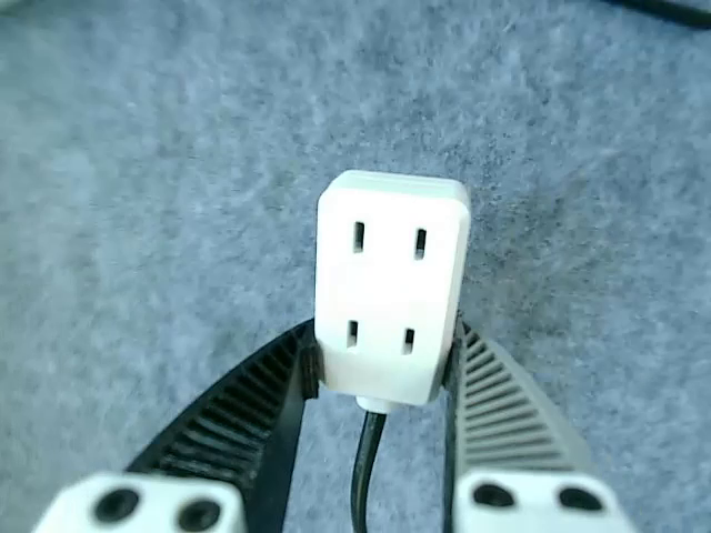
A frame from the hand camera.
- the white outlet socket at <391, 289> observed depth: 0.11m.
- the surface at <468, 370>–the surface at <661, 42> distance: 0.09m.
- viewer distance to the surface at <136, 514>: 0.07m.
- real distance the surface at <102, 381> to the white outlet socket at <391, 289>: 0.15m.
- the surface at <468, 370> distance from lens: 0.11m.
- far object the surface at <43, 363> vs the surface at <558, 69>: The surface at <43, 363>.
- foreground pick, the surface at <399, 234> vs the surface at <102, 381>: The surface at <399, 234>.
